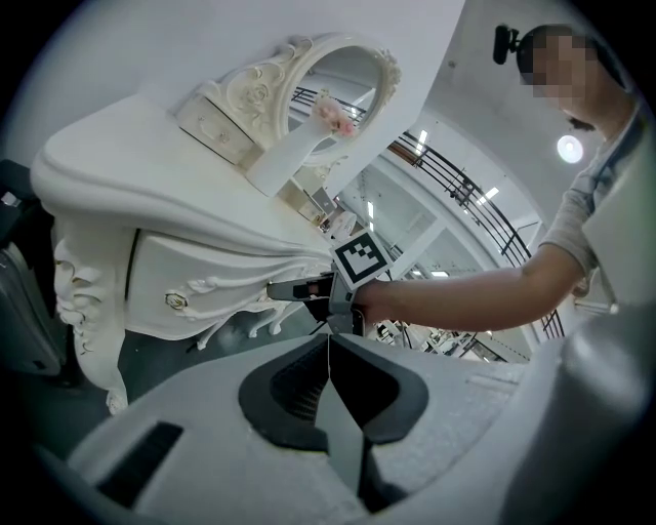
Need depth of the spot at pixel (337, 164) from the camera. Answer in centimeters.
78.8
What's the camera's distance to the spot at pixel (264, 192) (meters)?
0.349
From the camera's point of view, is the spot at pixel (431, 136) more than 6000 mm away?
no
